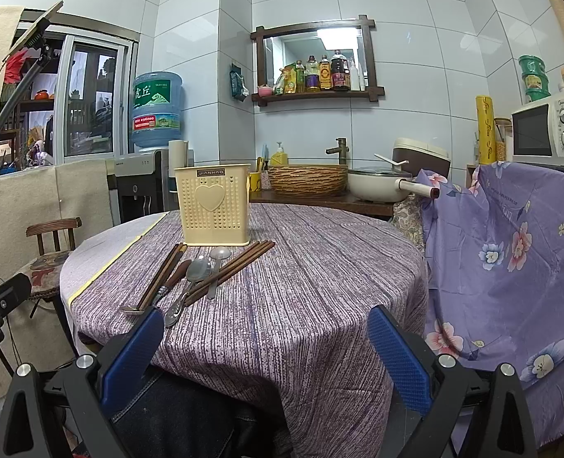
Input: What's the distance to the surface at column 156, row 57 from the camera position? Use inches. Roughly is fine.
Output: approx. 45 inches
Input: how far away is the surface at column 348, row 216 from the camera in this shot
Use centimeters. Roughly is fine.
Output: approx. 74 centimeters
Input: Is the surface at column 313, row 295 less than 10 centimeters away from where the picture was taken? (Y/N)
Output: N
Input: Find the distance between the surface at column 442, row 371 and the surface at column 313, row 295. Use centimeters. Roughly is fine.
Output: approx. 24 centimeters
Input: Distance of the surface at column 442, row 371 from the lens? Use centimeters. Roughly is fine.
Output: approx. 6 centimeters
